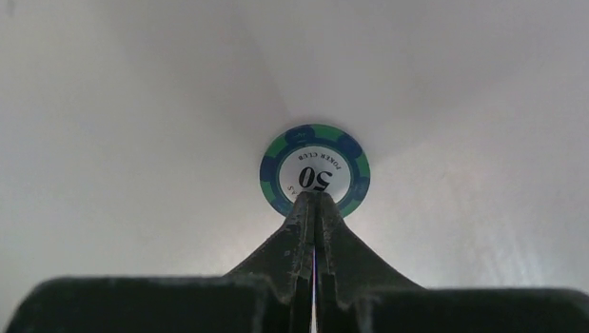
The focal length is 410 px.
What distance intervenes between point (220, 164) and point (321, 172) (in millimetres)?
37

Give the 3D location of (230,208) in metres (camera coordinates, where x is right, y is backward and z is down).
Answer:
(-0.024, -0.159, 0.016)

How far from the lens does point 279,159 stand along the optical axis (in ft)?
0.483

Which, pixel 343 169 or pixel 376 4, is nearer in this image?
pixel 376 4

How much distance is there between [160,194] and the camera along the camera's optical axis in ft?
0.517

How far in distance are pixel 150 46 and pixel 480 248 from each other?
0.143 m

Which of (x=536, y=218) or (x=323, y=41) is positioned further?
(x=536, y=218)

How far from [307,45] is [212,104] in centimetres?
3.8

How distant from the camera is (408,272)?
169mm

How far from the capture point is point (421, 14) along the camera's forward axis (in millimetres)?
123

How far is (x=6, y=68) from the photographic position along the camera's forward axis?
0.139m

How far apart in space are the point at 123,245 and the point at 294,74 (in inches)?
3.90

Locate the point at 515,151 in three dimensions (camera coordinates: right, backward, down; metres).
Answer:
(0.079, -0.142, -0.005)

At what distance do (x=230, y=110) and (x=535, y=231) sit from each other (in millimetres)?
126

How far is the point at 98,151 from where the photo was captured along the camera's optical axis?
0.151 m

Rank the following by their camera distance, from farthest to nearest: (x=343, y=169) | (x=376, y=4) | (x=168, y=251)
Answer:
(x=168, y=251) > (x=343, y=169) > (x=376, y=4)

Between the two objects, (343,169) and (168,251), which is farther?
(168,251)

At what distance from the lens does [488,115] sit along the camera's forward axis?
13.6 cm

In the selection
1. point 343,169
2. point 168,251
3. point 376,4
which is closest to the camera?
point 376,4

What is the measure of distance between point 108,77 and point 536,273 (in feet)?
0.592

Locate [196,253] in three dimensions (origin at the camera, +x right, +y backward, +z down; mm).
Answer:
(-39, -170, 35)

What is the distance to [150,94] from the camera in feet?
0.459

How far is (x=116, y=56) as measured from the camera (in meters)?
0.135
